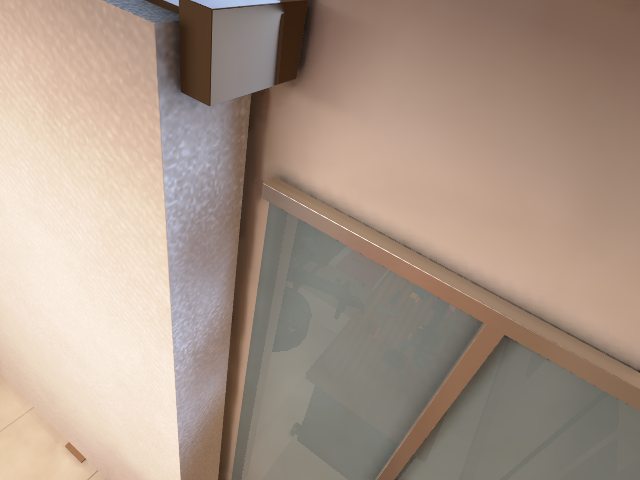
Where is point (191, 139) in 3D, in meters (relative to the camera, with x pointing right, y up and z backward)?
(-0.215, 0.168, -0.698)

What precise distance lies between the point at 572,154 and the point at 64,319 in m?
1.45

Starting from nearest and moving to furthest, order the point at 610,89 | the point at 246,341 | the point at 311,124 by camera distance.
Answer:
the point at 610,89 → the point at 311,124 → the point at 246,341

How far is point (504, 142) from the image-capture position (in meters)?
0.64

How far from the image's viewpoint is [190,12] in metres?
0.55

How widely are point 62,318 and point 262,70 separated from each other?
3.731ft

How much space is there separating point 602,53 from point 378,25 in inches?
12.36

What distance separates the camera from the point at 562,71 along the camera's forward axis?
22.03 inches

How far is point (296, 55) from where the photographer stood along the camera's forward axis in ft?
2.39

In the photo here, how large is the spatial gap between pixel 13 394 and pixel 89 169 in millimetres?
2560

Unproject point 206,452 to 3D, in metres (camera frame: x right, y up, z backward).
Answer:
(-0.429, -0.804, -1.580)

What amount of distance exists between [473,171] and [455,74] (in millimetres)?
156

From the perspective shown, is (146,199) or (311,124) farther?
(311,124)

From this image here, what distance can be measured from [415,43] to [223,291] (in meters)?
0.72

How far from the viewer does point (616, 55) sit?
52.2 centimetres

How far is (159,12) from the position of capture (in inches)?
22.69

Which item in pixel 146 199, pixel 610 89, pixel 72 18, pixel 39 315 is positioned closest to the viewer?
pixel 610 89

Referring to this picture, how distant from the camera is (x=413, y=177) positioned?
0.75 meters

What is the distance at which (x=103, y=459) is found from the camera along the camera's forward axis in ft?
6.84

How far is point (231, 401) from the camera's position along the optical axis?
161.6 cm

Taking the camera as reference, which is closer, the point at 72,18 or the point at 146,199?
the point at 72,18

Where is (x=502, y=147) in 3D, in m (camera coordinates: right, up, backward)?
(0.282, 0.143, -0.646)

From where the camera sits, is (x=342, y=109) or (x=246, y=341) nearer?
(x=342, y=109)
